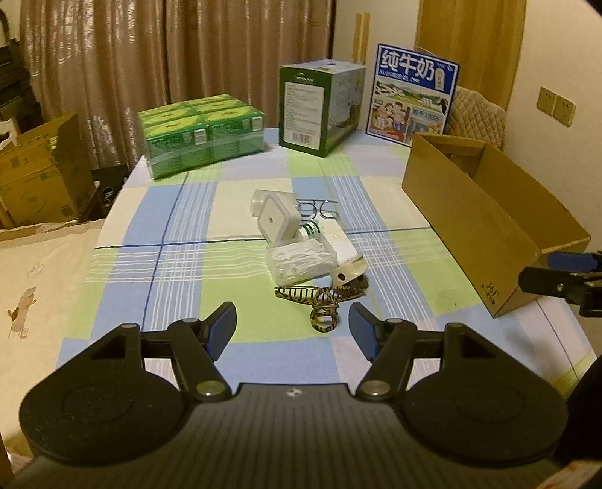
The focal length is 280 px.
For this image, determine the depth of the cluster mid-bench at (181, 211).
Answer:
about 46.3cm
Where along the depth axis is pixel (54, 252), counting from the camera?
Answer:
about 71.0cm
What's farther from the viewpoint: pixel (236, 351) or pixel (191, 368)?
Answer:
pixel (236, 351)
camera to pixel (243, 322) distance pls
Answer:
about 31.4cm
